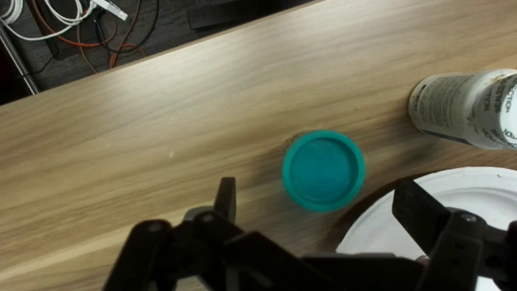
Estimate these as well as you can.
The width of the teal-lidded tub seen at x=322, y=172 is 5 cm.
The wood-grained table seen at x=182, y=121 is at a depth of 23 cm.
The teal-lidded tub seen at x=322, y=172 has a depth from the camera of 18 cm.
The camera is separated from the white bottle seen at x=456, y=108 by 17 cm.
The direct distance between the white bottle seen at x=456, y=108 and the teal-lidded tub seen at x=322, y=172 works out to 9 cm.
